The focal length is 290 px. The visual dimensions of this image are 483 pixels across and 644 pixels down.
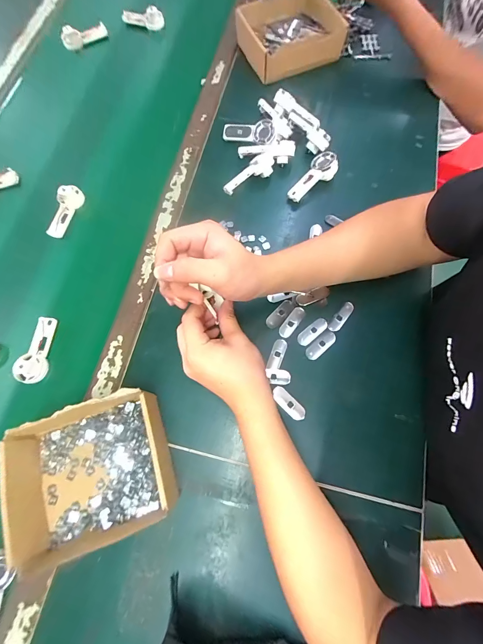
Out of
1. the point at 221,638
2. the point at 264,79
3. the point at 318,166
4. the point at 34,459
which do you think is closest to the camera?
the point at 221,638

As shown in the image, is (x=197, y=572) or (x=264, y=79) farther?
(x=264, y=79)

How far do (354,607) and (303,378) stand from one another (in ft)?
0.722

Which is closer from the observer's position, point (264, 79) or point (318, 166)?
point (318, 166)

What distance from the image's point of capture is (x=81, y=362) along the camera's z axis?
0.581m

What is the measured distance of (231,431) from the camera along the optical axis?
37.1 centimetres

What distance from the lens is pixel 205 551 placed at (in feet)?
1.093

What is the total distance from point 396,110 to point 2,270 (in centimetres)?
78.3

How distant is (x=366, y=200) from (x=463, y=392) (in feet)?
1.109

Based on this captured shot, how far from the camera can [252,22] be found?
21.21 inches

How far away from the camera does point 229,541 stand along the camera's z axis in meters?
0.334

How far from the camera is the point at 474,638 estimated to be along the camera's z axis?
0.641ft

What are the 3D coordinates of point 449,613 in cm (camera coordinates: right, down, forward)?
(16.3, 22.8, 22.5)

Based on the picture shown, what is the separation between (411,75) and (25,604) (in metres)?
1.006

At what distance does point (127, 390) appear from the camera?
13.34 inches

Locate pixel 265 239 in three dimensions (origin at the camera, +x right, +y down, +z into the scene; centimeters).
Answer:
(3.8, -12.9, 45.2)

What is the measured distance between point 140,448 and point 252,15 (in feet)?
2.481

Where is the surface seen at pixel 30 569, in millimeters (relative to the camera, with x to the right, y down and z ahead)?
(-212, 249, 289)

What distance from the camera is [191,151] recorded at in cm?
50.5

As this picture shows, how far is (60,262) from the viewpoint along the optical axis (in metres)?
0.562

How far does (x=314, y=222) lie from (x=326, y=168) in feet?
0.278

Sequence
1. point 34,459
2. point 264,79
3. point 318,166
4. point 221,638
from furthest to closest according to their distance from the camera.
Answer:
point 264,79
point 318,166
point 34,459
point 221,638

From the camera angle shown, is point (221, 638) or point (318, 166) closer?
point (221, 638)
